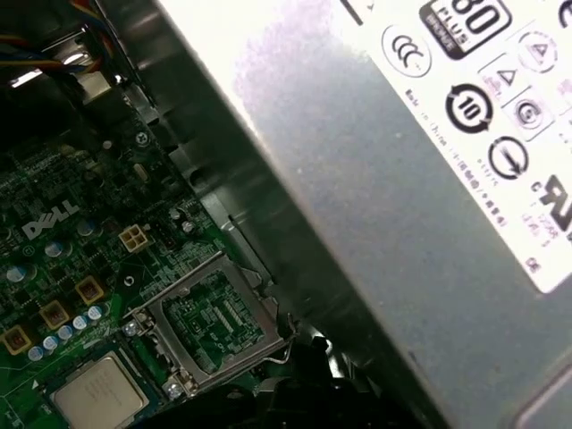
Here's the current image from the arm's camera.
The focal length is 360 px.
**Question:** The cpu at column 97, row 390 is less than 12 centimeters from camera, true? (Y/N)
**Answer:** N

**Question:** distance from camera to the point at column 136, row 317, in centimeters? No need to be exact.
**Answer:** approximately 17 centimeters

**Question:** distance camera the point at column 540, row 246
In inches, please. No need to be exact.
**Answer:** approximately 2 inches

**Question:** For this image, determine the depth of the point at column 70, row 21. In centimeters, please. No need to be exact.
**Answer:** approximately 14 centimeters

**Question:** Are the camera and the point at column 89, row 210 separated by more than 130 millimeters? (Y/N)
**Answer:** Y

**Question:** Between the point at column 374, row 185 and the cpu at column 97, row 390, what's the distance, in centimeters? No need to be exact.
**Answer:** approximately 17 centimeters

